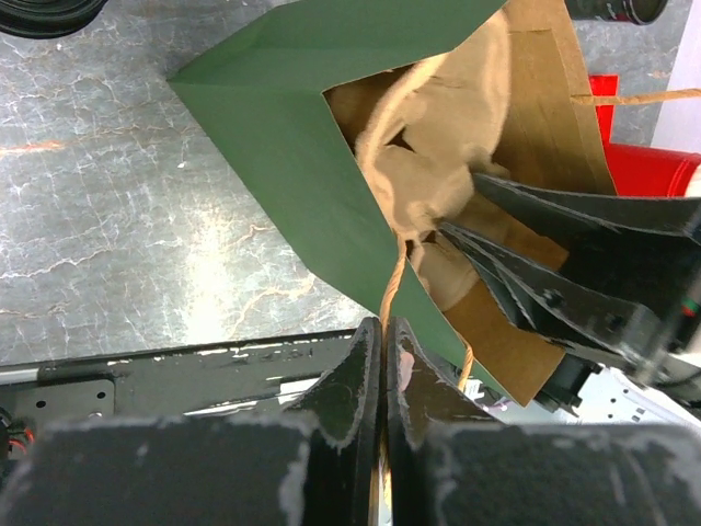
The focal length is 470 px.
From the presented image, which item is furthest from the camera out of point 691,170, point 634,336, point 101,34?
point 691,170

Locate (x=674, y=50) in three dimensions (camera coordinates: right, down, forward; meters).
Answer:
(0.516, -0.338, 0.708)

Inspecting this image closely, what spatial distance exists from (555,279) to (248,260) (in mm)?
297

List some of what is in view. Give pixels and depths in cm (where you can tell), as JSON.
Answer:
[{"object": "grey marbled bench", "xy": [61, 219], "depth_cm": 36.3}, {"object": "green paper bag", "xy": [282, 144]}, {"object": "pulp tray", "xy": [412, 164], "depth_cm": 26.6}]

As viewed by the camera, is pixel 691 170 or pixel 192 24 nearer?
pixel 192 24

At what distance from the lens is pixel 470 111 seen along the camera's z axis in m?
0.253

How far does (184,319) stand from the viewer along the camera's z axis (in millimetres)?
433

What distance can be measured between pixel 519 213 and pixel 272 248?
0.842 ft

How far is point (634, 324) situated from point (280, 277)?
0.340 meters

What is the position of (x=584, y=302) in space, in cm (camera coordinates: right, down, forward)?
(10.6, 1.8, 20.5)

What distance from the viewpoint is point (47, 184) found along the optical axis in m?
0.352

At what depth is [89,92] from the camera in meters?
0.347

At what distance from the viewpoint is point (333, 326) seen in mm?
521

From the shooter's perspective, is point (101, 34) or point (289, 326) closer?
point (101, 34)

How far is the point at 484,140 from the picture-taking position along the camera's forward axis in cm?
26.2

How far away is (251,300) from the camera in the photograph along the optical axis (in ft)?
1.510

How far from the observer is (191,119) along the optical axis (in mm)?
384

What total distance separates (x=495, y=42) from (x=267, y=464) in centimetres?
23.6
